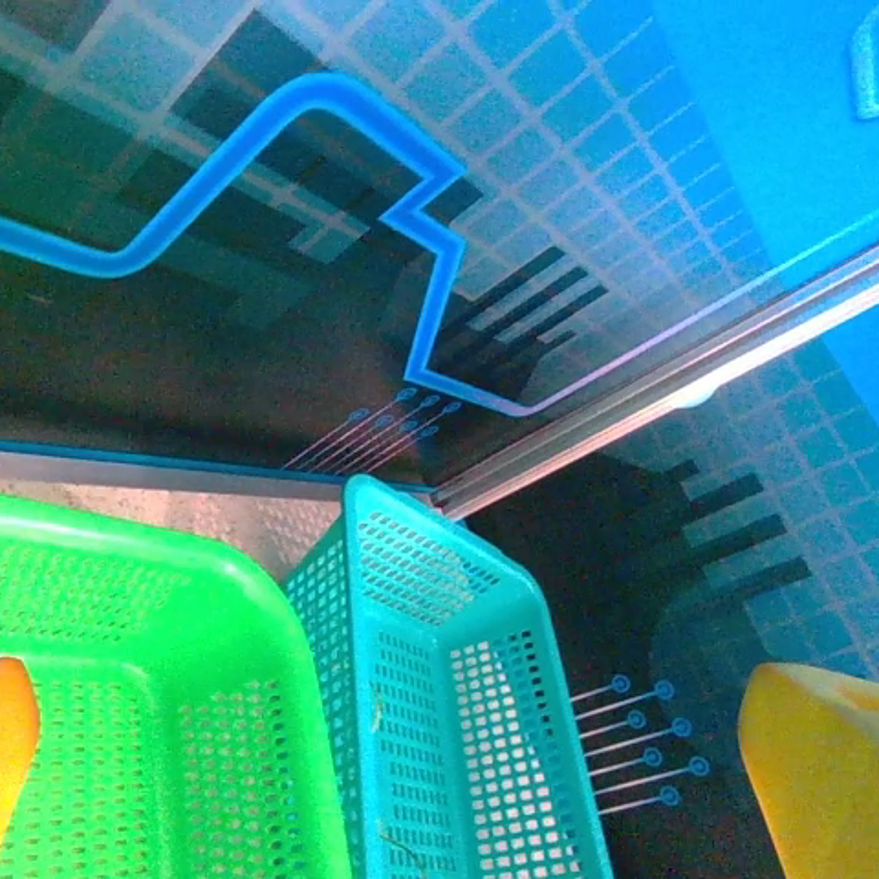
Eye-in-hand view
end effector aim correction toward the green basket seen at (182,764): Left: 11.1 cm, down: 26.4 cm
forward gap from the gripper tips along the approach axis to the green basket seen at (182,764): 19.6 cm
